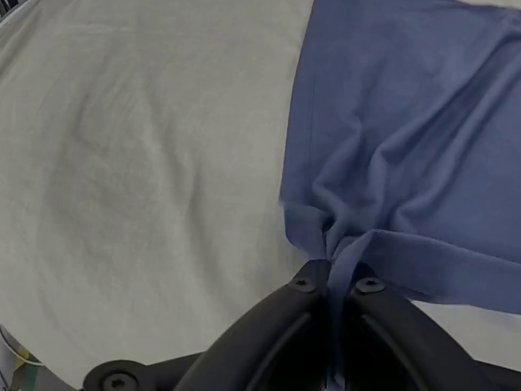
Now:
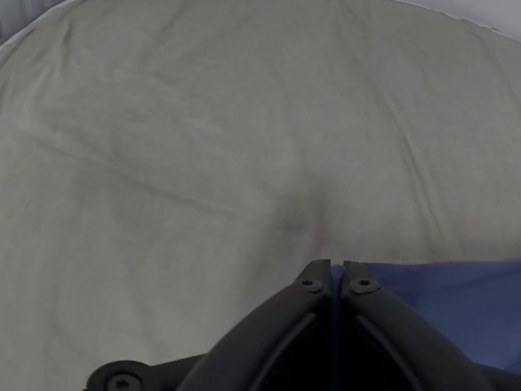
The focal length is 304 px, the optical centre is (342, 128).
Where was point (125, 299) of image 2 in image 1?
[145, 96]
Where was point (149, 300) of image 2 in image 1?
[165, 92]
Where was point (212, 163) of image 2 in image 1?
[222, 13]
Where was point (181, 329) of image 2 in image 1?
[190, 104]
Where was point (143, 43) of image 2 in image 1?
out of view
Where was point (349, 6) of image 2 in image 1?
out of view
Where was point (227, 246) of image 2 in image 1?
[233, 52]
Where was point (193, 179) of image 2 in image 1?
[207, 23]
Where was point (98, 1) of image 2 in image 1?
out of view
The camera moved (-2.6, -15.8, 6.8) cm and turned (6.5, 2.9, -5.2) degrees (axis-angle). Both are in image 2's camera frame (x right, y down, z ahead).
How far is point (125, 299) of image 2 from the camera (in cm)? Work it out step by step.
In image 1: (145, 96)
Lens distortion: too large to triangulate
Estimated depth: about 17.9 cm
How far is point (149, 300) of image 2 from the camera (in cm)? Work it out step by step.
In image 1: (165, 92)
Lens distortion: too large to triangulate
Estimated depth: about 18.6 cm
